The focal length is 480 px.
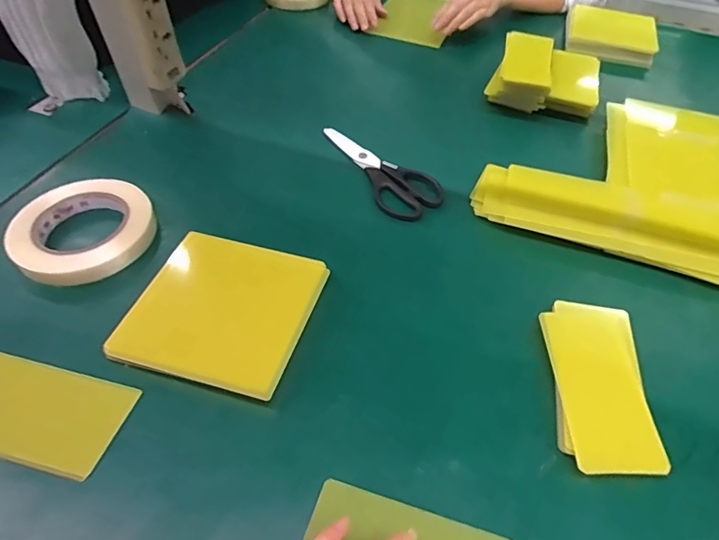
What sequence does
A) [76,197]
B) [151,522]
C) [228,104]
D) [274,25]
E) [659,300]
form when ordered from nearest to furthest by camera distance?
[151,522], [659,300], [76,197], [228,104], [274,25]

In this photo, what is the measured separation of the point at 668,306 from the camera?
45.4cm

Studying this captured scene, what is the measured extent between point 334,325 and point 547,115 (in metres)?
0.454

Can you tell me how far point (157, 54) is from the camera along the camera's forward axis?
1.784ft

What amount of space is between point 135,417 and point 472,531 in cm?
26.0

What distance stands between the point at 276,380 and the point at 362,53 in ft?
1.922

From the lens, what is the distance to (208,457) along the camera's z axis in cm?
37.9

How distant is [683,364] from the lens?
41.5cm

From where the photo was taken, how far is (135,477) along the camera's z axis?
1.216 feet

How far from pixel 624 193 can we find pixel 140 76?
59.2 centimetres

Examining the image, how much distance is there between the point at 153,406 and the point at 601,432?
344 millimetres

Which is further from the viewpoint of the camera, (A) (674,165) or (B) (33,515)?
(A) (674,165)

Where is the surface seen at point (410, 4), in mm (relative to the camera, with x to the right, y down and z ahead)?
(94, -483, 825)

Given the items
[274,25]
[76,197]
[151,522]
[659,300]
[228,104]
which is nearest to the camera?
[151,522]

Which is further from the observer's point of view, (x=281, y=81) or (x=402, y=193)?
(x=281, y=81)

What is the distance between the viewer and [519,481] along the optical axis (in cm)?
36.1

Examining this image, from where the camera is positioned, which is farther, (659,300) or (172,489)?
(659,300)

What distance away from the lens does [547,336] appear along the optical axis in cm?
41.5

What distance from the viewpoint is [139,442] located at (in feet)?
1.262

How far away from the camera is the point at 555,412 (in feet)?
1.265

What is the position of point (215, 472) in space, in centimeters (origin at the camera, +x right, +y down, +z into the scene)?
(-10.0, 14.3, 37.3)

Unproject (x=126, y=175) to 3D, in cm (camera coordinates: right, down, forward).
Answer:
(-26.8, -11.3, 58.2)

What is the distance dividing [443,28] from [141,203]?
53.5 centimetres
